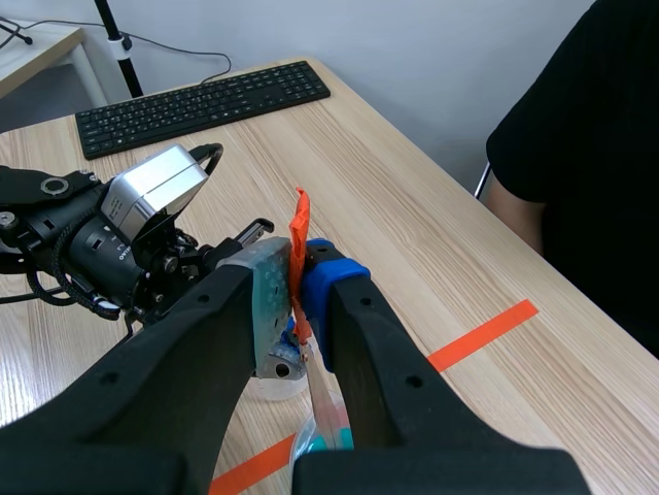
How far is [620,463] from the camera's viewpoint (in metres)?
0.362

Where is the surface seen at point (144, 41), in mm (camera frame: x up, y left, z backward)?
(452, 425, -885)

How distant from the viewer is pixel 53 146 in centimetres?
64.0

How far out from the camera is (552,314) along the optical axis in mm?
460

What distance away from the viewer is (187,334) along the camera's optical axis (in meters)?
0.074

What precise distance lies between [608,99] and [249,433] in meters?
0.502

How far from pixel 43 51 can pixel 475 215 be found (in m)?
0.926

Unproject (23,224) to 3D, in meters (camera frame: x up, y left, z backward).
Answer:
(0.014, 0.205, -0.261)

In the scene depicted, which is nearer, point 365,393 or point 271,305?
point 365,393

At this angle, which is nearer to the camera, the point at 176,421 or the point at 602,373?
the point at 176,421

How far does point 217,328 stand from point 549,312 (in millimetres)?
468

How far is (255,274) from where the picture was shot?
0.101 metres

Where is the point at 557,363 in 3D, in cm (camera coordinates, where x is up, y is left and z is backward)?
(-12.5, -23.5, -42.2)

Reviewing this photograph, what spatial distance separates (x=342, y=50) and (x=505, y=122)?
1.319ft

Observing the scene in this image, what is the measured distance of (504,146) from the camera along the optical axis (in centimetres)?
56.7

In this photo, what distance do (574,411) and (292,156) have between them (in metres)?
0.493

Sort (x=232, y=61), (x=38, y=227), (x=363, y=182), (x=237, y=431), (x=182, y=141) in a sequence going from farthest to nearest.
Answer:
(x=232, y=61), (x=182, y=141), (x=363, y=182), (x=237, y=431), (x=38, y=227)

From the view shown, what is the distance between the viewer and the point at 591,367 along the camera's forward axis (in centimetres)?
41.9

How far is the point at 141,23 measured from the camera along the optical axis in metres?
0.849

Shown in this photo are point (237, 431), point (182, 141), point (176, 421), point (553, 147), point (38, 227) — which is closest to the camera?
point (176, 421)

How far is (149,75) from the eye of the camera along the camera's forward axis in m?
0.950

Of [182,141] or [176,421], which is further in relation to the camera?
[182,141]

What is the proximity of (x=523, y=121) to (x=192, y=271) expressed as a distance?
467mm
